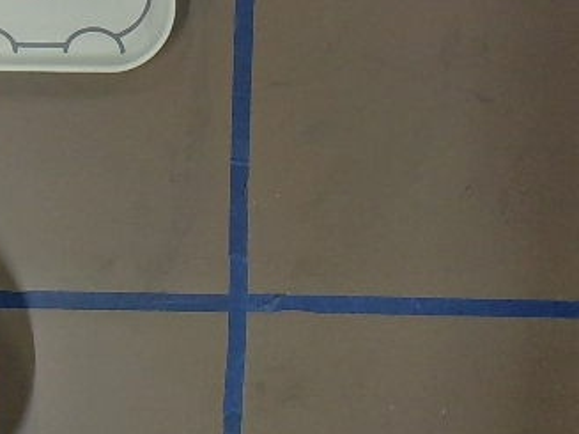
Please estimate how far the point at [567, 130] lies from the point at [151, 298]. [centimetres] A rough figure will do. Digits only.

24

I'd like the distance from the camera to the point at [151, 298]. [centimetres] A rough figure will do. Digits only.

45

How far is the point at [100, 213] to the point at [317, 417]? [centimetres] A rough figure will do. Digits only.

17

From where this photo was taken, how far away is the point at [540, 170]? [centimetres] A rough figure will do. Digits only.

47

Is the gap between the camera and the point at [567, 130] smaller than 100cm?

Yes

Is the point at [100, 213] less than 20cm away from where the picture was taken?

No

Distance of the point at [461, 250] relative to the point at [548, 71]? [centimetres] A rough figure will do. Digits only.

11

